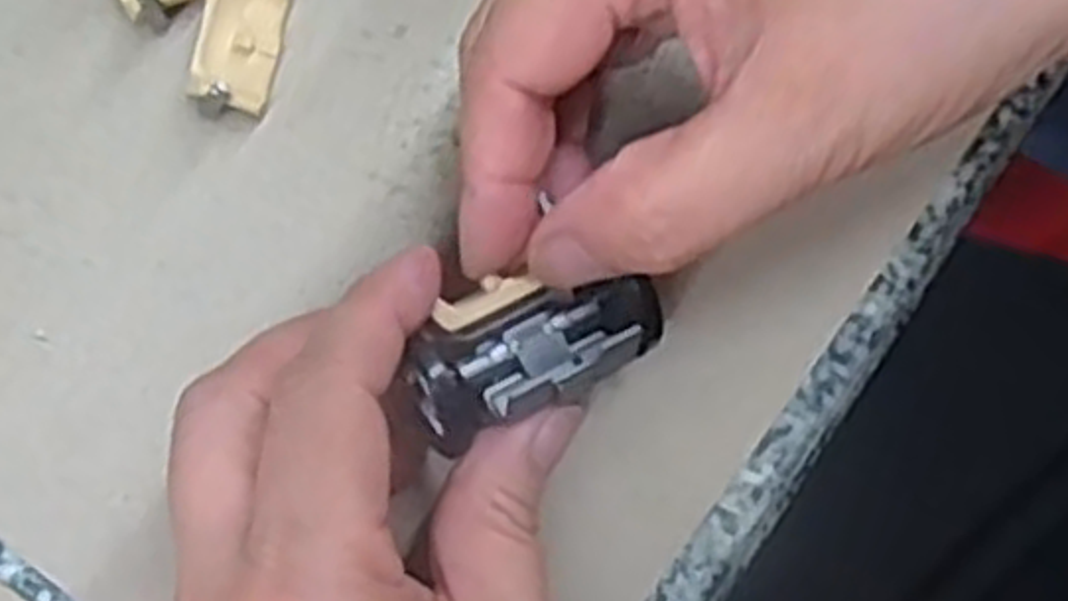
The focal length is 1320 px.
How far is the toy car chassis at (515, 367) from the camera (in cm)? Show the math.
Edge pixels: (407, 400), (654, 284)
Actual size ≈ 5.1 cm
Apparent size = √((654 − 407)² + (400 − 284)²) = 273 px
Depth = focal length × actual size / apparent size = 1320 × 5.1 / 273 = 24.7 cm
